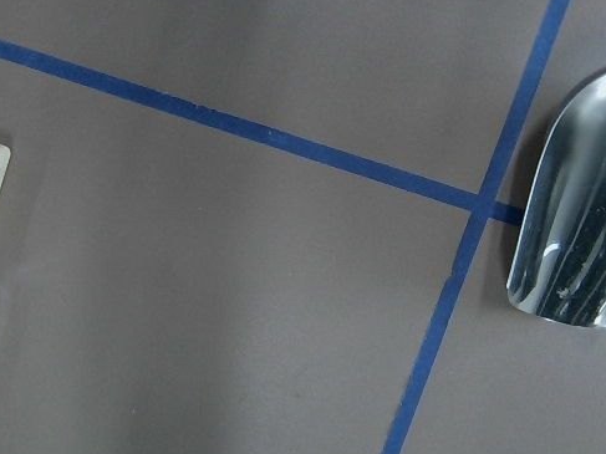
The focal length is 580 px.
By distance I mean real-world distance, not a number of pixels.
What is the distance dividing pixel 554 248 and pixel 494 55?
4.25 inches

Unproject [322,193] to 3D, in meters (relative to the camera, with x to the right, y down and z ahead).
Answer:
(0.011, -0.019, 0.325)

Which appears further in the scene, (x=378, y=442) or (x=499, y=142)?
(x=378, y=442)

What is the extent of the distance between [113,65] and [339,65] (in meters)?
0.125

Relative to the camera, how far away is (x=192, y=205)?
32.4 centimetres

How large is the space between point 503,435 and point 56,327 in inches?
10.55

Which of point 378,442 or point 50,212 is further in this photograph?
point 378,442

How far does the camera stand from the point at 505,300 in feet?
1.100

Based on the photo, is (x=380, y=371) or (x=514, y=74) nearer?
(x=514, y=74)

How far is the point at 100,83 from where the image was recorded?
313mm

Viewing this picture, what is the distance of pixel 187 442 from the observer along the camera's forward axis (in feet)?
1.128

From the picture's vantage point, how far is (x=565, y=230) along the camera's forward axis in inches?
12.11

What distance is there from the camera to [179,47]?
0.311 metres

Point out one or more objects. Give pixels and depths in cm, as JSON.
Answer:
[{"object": "metal scoop", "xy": [594, 200], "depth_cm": 30.1}]

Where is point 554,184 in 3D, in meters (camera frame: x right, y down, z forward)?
(0.128, -0.022, 0.302)

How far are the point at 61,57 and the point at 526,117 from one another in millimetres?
259

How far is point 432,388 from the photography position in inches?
13.45

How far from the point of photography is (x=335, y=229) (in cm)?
32.8
